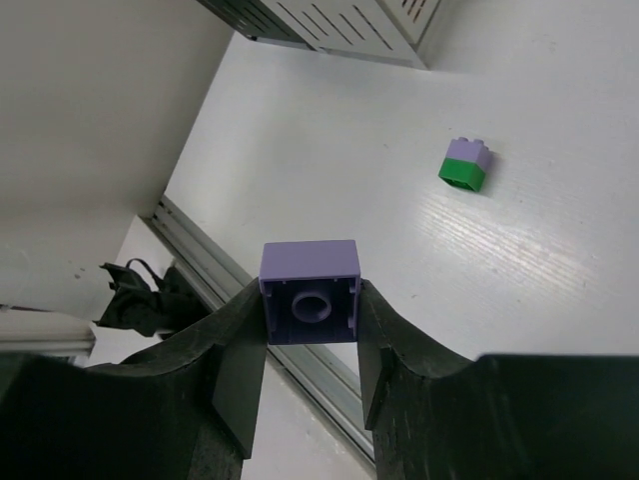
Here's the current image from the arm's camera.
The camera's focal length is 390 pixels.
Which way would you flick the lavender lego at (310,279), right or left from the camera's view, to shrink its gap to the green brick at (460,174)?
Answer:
right
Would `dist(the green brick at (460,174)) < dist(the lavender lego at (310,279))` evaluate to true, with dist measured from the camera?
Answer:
no
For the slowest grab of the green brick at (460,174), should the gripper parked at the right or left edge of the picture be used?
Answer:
left
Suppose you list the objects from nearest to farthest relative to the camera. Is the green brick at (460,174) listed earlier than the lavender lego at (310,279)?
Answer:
no
